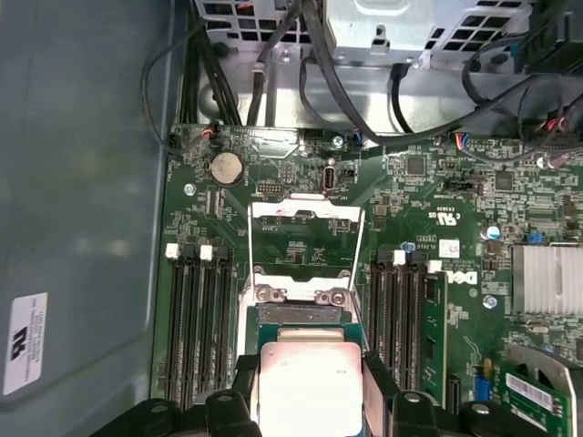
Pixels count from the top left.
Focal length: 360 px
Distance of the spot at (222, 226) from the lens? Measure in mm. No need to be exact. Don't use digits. Two hundred thirty-two millimetres
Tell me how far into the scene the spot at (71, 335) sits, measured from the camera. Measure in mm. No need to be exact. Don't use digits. One hundred forty-four millimetres
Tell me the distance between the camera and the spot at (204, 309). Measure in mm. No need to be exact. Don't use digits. Two hundred twenty-four millimetres
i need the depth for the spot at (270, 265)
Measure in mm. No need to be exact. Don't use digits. Two hundred thirty millimetres
